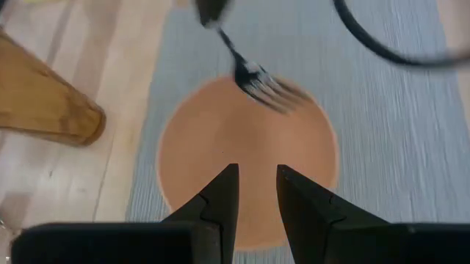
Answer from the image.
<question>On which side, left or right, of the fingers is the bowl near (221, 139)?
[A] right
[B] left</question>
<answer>[B] left</answer>
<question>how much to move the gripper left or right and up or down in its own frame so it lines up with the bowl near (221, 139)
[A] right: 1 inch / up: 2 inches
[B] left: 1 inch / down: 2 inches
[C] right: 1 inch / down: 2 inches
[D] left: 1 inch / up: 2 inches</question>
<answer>[B] left: 1 inch / down: 2 inches</answer>
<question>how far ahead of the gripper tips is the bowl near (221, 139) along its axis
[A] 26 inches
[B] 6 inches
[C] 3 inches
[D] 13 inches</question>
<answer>[B] 6 inches</answer>
